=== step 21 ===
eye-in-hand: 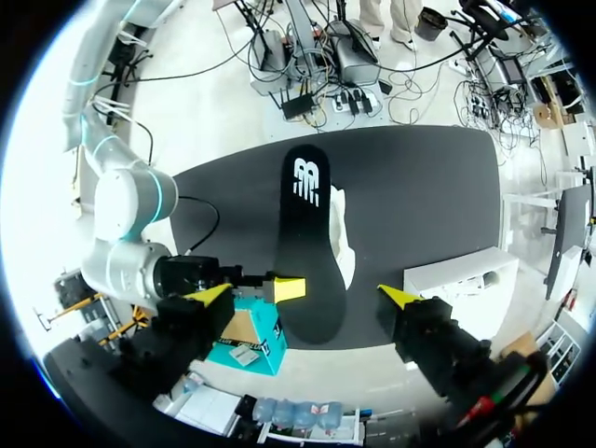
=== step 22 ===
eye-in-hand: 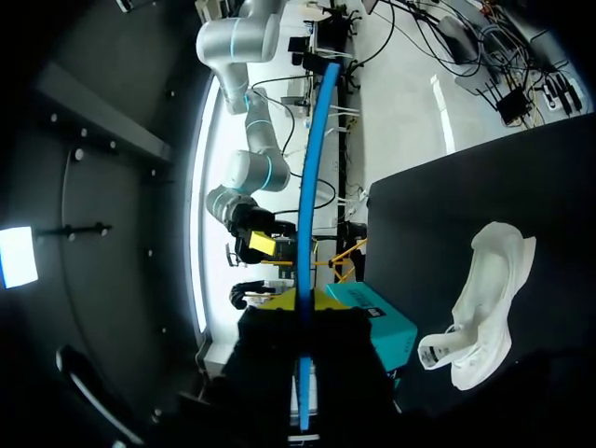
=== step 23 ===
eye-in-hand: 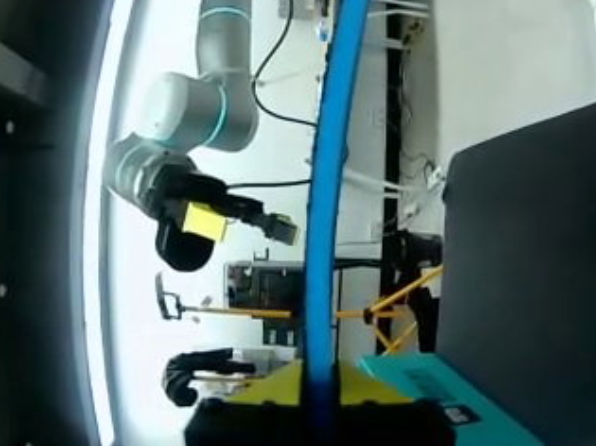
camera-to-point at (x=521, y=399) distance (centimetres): 44
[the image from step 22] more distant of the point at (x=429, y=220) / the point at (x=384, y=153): point at (x=384, y=153)
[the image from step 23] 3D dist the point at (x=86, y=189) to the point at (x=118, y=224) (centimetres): 48
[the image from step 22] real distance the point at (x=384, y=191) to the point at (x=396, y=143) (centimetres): 146
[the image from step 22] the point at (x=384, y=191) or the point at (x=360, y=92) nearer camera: point at (x=384, y=191)
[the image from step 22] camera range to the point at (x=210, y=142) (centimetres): 301
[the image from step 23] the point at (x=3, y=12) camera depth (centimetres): 223
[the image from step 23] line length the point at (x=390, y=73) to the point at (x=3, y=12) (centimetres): 343
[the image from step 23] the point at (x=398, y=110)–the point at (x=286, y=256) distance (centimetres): 158
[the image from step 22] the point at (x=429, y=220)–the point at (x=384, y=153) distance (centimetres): 185
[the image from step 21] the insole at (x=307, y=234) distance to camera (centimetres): 23
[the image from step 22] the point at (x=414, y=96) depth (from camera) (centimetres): 131
